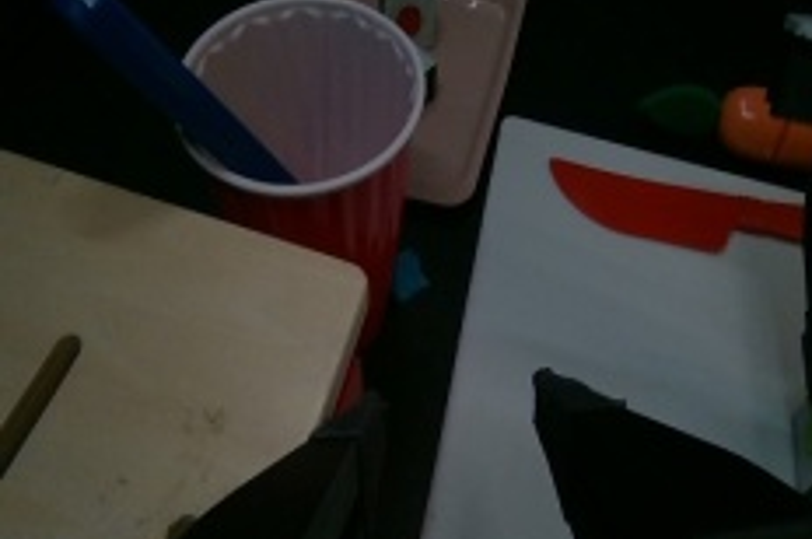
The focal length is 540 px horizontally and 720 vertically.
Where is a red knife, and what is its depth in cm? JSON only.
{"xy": [656, 211], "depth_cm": 32.1}
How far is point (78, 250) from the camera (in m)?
0.157
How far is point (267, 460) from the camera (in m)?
0.131
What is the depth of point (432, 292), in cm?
29.0
